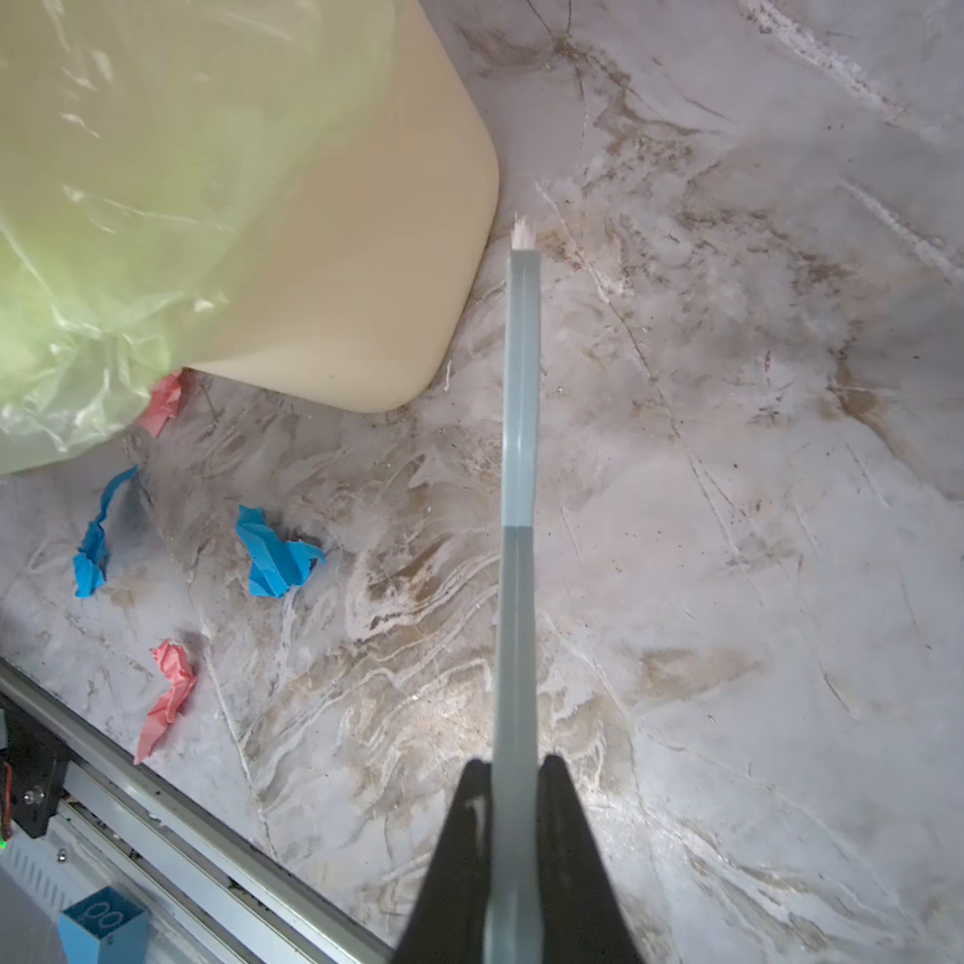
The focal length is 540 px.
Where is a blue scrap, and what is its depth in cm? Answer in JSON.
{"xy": [89, 560], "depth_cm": 43.3}
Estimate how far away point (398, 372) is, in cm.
29.7
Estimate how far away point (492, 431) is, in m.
0.316
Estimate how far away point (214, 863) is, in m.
0.373
